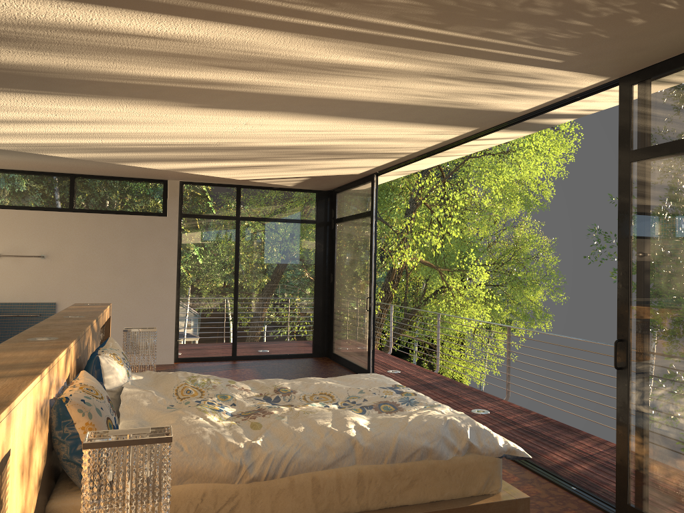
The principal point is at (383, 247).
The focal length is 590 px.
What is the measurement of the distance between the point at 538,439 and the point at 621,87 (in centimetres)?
283

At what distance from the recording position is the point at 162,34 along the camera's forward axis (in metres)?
1.86

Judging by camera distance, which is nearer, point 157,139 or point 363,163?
point 157,139

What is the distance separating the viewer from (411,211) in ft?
44.9

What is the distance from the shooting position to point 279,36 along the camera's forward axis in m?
2.00

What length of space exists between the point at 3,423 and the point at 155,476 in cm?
44

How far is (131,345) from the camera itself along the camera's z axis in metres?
4.53

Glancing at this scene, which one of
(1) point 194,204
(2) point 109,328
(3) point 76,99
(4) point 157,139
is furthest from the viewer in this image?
(1) point 194,204

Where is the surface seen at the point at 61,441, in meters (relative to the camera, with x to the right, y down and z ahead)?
(-1.26, 0.76, 2.31)

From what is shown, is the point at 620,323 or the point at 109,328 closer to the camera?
the point at 620,323

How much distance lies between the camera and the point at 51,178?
297 inches

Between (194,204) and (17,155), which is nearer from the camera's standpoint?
(17,155)

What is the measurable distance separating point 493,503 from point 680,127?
81.6 inches

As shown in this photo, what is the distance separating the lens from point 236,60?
2205 mm

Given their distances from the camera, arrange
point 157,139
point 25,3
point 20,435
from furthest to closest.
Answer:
1. point 157,139
2. point 20,435
3. point 25,3

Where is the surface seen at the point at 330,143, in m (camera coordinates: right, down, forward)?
(-0.39, -0.78, 4.43)

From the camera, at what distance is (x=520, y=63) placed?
2.77 metres

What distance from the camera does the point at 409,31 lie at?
2122 millimetres

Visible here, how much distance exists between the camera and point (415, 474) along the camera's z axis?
276 cm

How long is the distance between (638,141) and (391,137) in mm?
1862

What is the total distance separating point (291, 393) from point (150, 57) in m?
2.17

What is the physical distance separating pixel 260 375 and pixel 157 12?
6.05 m

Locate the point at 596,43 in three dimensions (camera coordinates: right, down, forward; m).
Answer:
(0.94, -0.89, 2.59)
